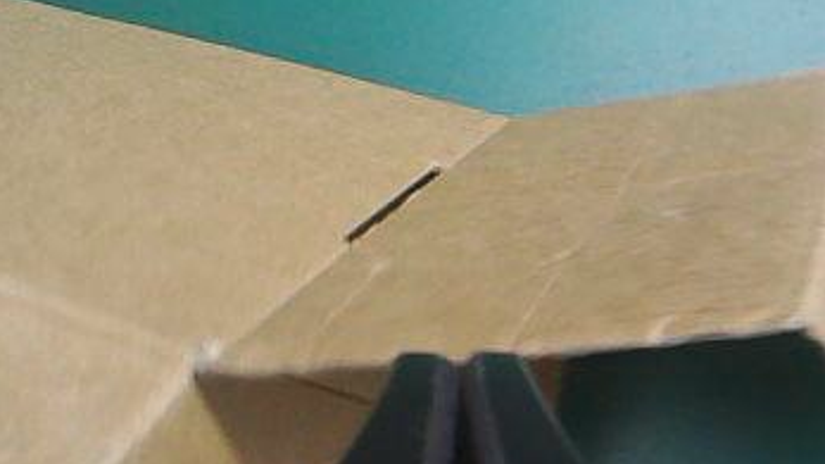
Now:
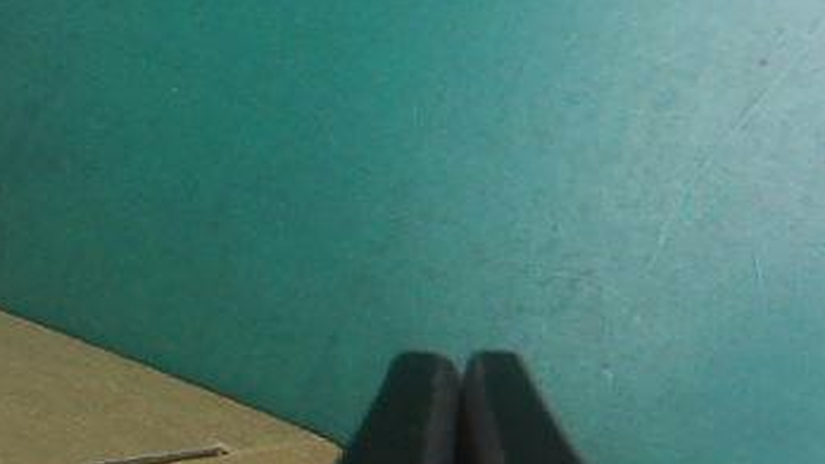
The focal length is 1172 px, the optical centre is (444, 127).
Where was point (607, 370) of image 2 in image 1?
hidden
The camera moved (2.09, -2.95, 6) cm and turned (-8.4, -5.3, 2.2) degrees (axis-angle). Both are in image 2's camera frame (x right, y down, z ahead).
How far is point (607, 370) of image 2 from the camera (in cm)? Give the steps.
Same point in image 1: hidden, so can't triangulate
Estimated depth ≈ 31.5 cm
